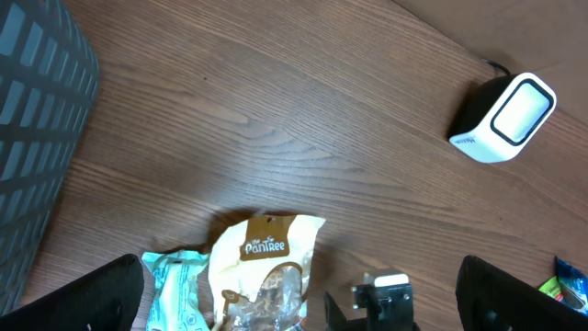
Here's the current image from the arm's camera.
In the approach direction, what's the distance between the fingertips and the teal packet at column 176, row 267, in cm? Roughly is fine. 18
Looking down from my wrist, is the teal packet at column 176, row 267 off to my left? yes
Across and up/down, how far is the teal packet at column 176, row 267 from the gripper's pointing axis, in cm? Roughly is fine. left by 14, then down by 18
